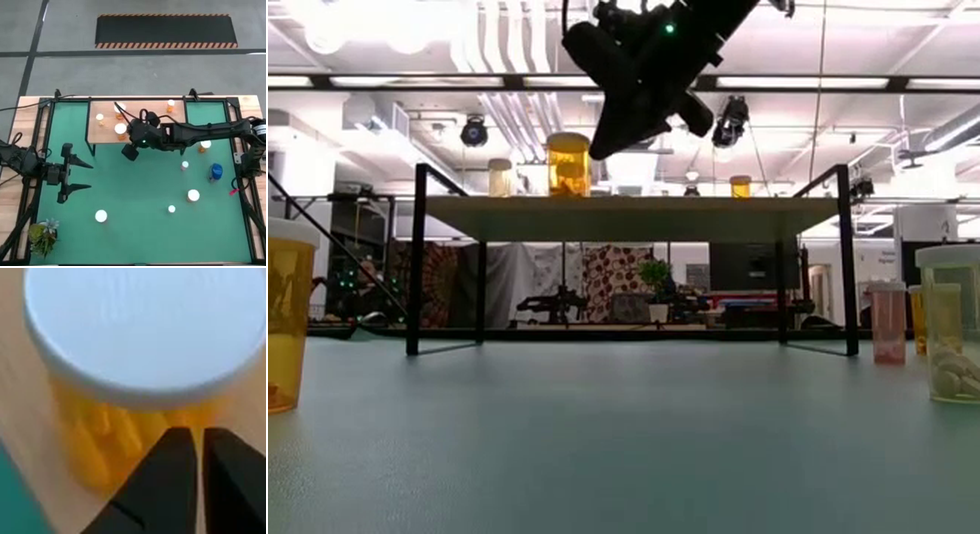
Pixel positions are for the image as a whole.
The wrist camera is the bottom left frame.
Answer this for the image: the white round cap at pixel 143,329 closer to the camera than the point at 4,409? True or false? true
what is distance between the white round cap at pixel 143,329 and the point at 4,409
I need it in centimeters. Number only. 7.6
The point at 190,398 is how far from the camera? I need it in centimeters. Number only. 9.8
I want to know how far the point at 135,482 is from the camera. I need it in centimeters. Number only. 8.2
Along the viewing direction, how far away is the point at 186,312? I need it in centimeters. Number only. 10.2
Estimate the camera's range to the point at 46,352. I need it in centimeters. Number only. 9.9
